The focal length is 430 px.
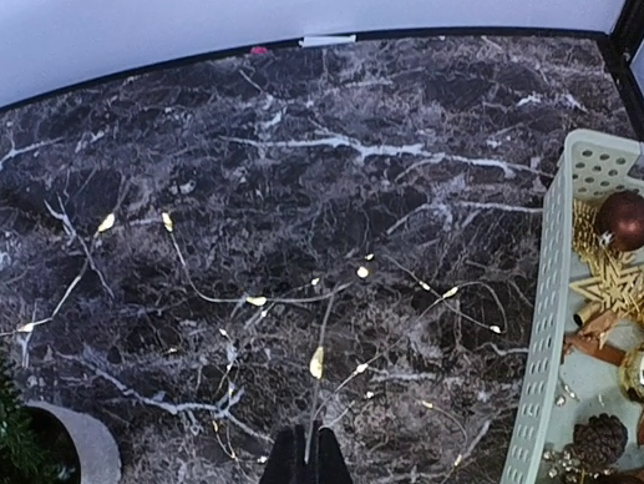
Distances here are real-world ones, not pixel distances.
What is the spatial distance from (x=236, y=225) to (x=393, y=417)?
0.207m

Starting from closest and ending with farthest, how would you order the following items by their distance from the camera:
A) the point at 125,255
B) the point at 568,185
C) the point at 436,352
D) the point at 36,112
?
the point at 568,185
the point at 436,352
the point at 125,255
the point at 36,112

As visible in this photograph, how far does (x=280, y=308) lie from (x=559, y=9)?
455 millimetres

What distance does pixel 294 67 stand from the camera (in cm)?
42.7

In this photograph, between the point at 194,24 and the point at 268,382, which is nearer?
the point at 268,382

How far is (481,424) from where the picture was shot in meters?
0.281

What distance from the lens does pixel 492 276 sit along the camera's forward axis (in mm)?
320

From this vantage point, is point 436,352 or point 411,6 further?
point 411,6

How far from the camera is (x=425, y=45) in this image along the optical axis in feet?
1.350

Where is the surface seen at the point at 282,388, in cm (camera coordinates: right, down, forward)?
(-3.0, 11.3, 31.5)

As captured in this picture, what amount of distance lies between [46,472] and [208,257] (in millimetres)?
222

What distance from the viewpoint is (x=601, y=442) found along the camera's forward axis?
22.7cm

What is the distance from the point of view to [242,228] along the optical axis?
36.8 cm

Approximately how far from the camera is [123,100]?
1.494 ft

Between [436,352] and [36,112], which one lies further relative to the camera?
[36,112]

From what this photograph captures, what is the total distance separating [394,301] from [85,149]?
38.3 cm

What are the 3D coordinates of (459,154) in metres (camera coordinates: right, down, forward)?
(0.122, -0.077, 0.361)

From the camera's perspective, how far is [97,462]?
269 millimetres

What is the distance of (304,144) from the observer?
0.390 m

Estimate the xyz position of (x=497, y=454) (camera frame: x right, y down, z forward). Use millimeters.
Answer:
(130, 157, 271)

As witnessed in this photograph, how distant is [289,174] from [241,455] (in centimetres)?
24.3

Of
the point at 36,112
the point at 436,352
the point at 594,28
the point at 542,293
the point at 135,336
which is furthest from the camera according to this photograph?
the point at 36,112

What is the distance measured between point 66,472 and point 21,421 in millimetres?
87
